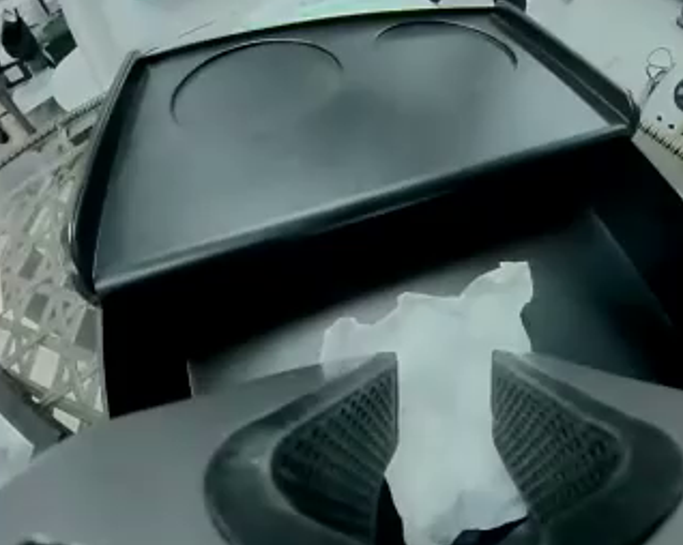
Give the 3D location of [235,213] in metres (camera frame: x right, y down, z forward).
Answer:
(-0.036, -0.018, 0.109)

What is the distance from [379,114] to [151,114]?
0.107 metres

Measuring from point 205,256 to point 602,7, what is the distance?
3.794 metres

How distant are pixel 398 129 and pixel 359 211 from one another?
4.0 cm

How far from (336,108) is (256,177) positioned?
4.5cm

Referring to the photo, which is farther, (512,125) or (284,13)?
(284,13)

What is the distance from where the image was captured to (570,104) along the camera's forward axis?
0.379 ft

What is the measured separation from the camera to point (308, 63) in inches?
5.60

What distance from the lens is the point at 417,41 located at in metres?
0.145

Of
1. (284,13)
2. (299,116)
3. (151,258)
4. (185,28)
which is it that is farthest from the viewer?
(185,28)

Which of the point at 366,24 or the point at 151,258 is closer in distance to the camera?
the point at 151,258

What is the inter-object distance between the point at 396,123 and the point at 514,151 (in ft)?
0.162

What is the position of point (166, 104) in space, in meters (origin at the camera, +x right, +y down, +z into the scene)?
(-0.088, -0.074, 0.141)

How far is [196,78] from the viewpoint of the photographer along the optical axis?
14.7 centimetres

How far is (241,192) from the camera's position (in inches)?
4.45

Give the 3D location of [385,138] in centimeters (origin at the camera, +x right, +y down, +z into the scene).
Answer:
(1.5, -5.1, 11.6)

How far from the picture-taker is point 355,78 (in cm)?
13.4

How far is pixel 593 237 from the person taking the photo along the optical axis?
0.477ft

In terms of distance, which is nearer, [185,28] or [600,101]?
[600,101]

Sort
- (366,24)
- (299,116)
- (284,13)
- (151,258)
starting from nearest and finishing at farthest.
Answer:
1. (151,258)
2. (299,116)
3. (366,24)
4. (284,13)

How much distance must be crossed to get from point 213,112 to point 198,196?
4.6cm

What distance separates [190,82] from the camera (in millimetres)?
146

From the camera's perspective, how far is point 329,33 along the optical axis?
0.499 ft
